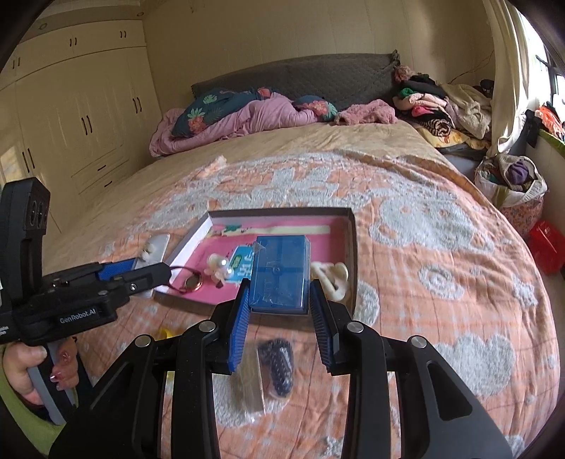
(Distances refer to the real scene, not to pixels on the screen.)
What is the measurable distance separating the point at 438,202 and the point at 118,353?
27.05 inches

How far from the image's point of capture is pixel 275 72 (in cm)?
166.6

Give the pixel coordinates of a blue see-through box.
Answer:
[281, 273]

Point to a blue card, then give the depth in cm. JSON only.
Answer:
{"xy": [241, 262], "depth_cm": 35.5}

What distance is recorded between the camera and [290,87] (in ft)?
5.53

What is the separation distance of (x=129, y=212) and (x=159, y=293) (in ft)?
1.93

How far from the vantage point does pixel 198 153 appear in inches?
49.55

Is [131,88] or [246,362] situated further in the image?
[131,88]

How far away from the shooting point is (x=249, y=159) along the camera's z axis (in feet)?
2.88

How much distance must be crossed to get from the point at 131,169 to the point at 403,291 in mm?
2803

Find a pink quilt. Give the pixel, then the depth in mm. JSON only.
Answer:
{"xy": [247, 116], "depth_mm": 1377}

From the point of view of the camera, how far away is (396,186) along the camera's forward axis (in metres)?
0.49

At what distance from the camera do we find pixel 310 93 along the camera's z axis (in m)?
1.66

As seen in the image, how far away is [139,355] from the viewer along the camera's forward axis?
2.21 inches

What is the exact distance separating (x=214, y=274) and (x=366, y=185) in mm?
416

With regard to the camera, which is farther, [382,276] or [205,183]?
[205,183]

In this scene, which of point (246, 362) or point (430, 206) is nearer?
point (246, 362)

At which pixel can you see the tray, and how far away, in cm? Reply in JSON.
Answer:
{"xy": [352, 244], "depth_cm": 31.7}

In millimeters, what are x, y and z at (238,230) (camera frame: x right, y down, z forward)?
(-85, -4, 441)

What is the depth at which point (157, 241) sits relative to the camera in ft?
0.59

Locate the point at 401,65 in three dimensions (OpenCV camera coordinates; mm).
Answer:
(1053, -1447, 1240)
